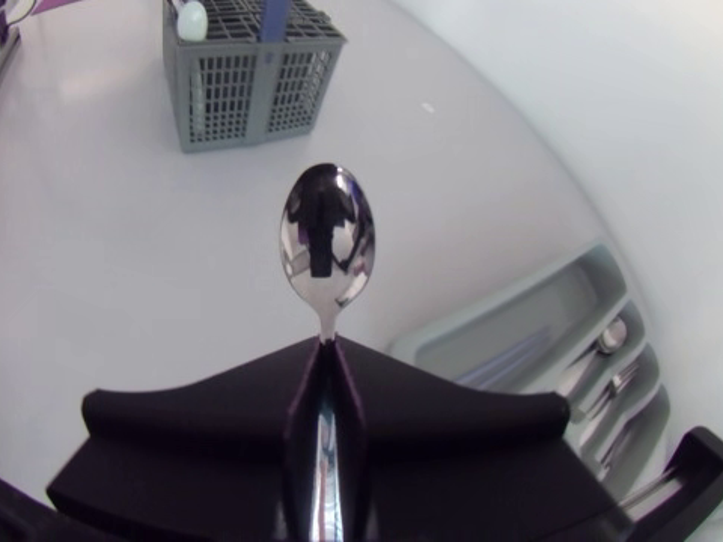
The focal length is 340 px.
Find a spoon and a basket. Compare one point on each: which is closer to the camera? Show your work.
Spoon: at (326, 234), depth ≈ 9.1 cm
Basket: at (246, 83), depth ≈ 25.8 cm
Compare the depths: 9.1 < 25.8
Closer: spoon
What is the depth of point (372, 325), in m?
0.268
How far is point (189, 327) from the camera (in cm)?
22.8
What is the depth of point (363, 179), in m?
0.345
